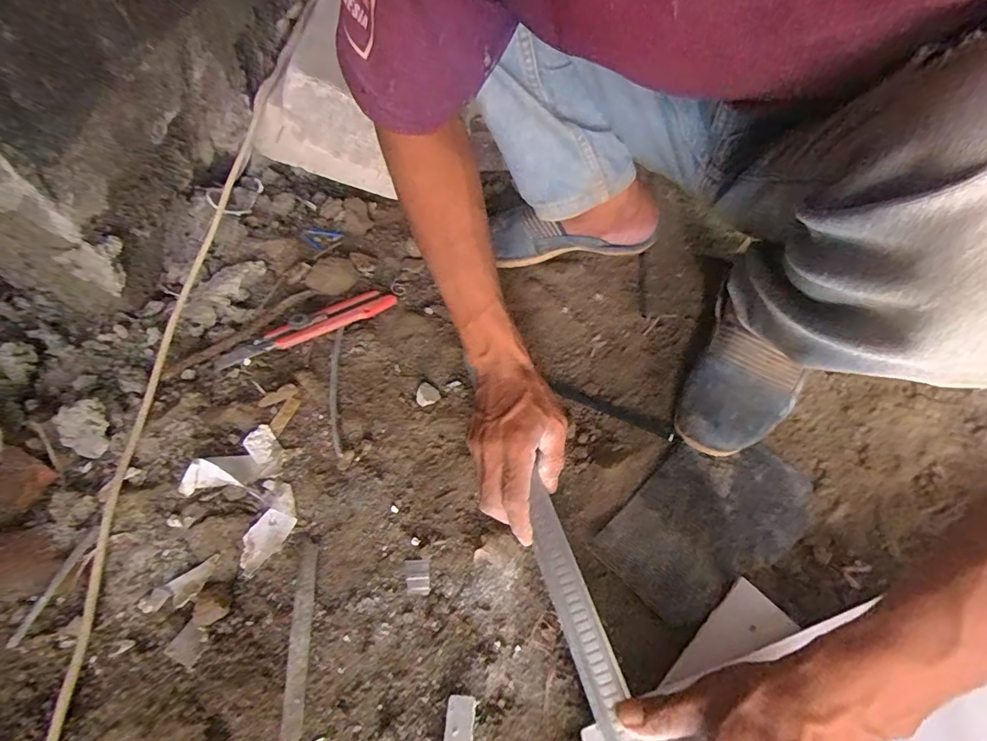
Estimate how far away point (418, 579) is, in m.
0.40
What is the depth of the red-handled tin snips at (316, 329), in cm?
52.6
